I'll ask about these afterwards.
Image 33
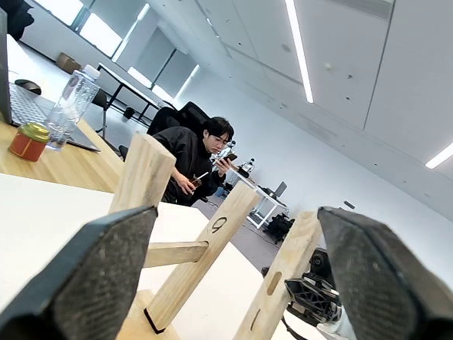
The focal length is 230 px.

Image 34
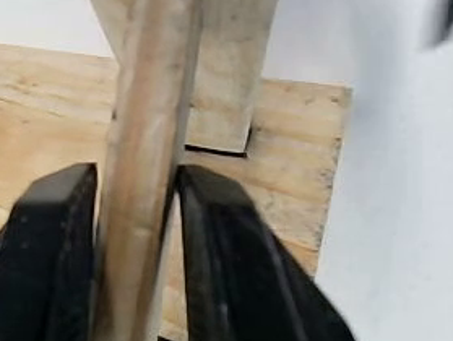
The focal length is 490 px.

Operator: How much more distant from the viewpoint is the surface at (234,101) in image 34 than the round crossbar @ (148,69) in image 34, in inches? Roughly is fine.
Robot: 2 in
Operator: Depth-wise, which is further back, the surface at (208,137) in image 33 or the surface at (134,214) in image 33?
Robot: The surface at (208,137) in image 33
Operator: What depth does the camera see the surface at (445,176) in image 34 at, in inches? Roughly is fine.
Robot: 7 in
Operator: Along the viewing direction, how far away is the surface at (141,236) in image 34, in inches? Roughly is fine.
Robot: 3 in
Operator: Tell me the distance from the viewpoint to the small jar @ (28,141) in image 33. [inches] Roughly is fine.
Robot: 19 in
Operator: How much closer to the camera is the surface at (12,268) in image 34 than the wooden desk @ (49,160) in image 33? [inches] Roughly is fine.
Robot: 18 in
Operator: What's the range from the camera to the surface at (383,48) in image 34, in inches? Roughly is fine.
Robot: 8 in
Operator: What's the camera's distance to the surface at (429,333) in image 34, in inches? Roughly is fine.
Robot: 7 in
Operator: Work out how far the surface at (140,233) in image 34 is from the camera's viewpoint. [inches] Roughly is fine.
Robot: 3 in
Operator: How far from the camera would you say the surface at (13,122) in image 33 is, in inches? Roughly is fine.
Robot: 22 in
